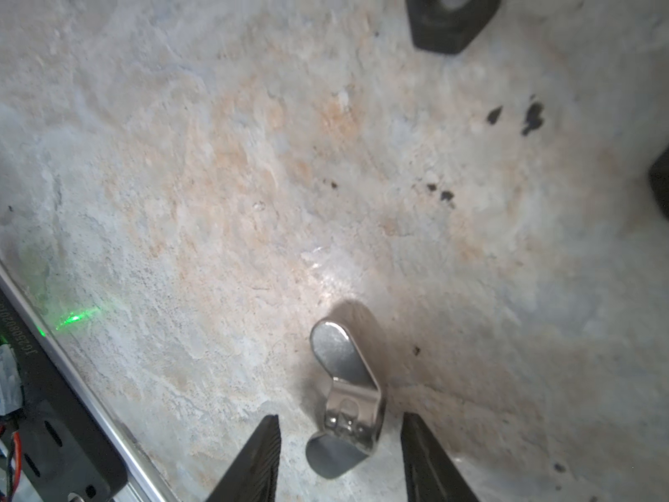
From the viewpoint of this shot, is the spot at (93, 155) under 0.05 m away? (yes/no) No
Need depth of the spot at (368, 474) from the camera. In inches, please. 3.9 in
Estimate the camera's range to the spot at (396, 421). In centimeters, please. 9.3 cm
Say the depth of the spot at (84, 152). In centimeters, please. 13.1 cm
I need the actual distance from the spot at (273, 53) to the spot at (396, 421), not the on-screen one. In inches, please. 4.8 in
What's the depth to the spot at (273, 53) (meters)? 0.094 m
